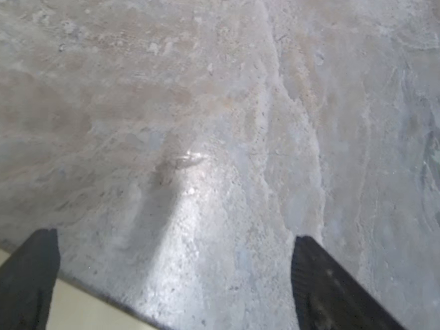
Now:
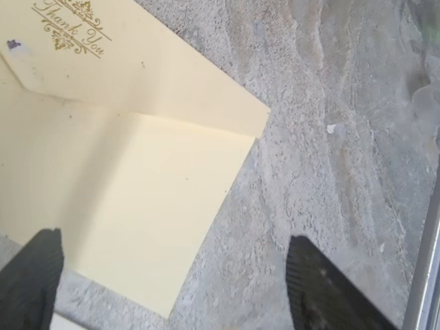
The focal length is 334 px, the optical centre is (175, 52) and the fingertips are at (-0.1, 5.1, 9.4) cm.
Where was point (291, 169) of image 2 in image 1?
out of view
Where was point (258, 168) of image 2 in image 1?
out of view
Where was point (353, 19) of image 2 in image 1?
[365, 206]
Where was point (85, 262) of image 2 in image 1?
out of view
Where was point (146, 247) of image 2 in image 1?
out of view
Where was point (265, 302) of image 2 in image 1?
out of view
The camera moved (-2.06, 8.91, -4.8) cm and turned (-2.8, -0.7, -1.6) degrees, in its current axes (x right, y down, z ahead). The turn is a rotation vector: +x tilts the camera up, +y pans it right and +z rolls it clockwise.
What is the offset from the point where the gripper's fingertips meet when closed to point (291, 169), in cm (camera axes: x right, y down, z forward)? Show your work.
Same point in image 1: out of view, so can't triangulate
Depth by eye ≈ 19.6 cm
Right of the camera ≈ 6.8 cm
Down from the camera ≈ 6.4 cm
Offset = (right, down, depth) - fingertips = (6.8, 6.4, 19.6) - (-0.1, 5.1, 9.4) = (6.9, 1.3, 10.2) cm
Would closing now pinch that exact spot? no
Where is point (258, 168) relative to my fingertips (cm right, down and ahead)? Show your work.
Same point in image 1: out of view, so can't triangulate
Depth by eye ≈ 18.8 cm
Right of the camera ≈ 4.7 cm
Down from the camera ≈ 6.0 cm
Offset = (right, down, depth) - fingertips = (4.7, 6.0, 18.8) - (-0.1, 5.1, 9.4) = (4.8, 0.9, 9.4) cm
Would closing now pinch that exact spot? no
